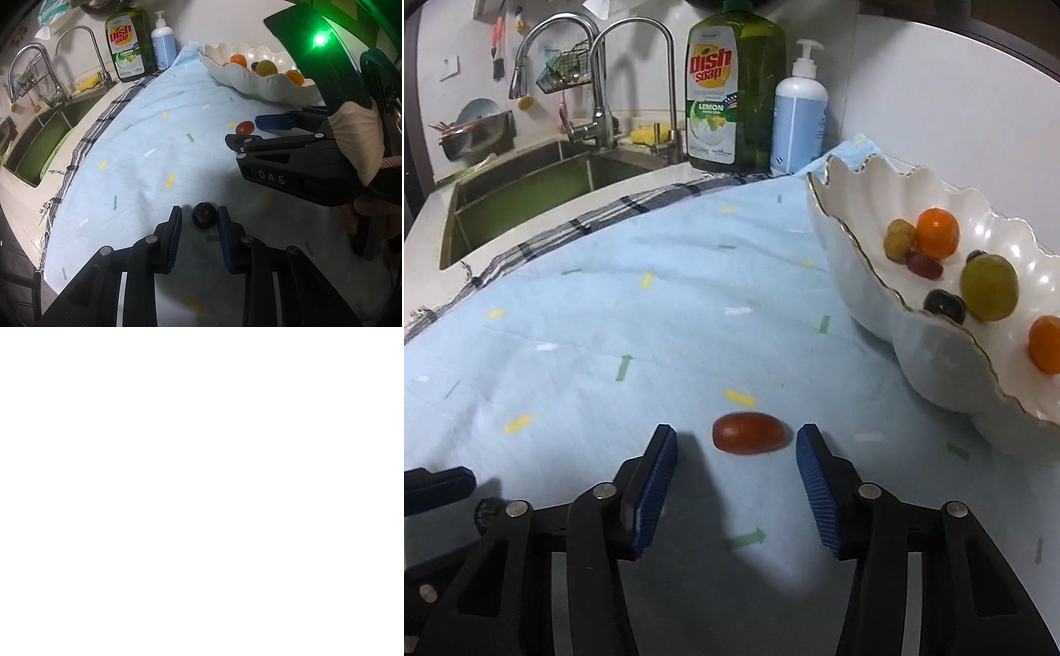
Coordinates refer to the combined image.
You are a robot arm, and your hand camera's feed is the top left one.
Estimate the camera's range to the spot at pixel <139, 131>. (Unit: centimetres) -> 19.9
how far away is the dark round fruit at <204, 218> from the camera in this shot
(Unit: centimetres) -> 11.9
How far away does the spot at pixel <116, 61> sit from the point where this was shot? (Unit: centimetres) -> 28.9
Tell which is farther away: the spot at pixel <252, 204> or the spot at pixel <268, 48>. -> spot at pixel <268, 48>
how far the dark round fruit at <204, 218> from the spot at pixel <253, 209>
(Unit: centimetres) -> 4.6
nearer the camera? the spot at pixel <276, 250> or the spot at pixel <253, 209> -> spot at pixel <276, 250>
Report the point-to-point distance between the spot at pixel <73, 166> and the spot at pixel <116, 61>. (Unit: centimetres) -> 30.6
